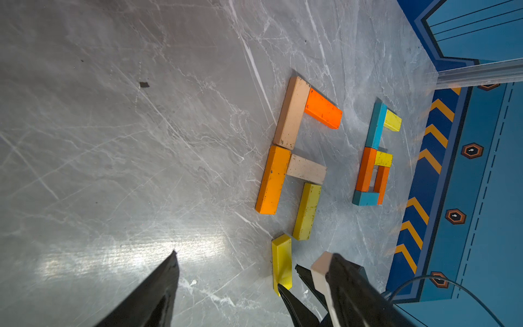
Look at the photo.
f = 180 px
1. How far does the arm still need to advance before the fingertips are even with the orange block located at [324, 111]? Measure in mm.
around 222 millimetres
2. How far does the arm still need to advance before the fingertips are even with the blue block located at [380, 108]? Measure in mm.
around 326 millimetres
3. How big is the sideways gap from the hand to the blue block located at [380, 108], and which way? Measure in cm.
right 26.2 centimetres
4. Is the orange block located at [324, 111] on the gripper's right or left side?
right
